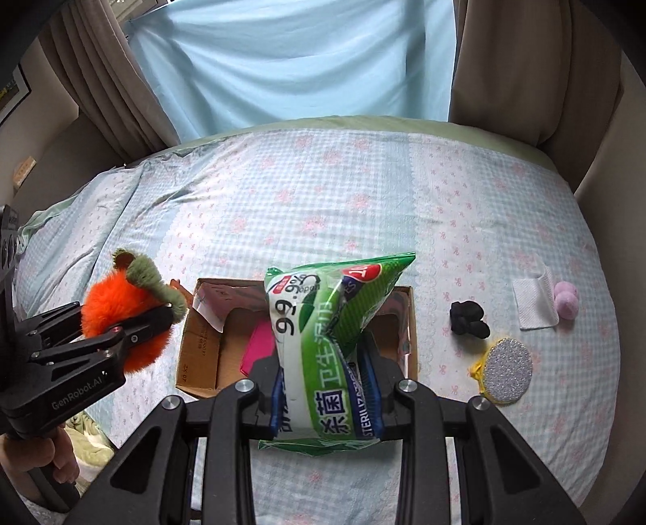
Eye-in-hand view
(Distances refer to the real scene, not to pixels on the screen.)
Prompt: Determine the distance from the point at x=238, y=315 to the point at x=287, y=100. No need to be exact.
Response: ~89 cm.

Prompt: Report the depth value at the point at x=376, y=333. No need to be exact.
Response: ~37 cm.

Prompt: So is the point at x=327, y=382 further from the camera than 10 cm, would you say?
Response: No.

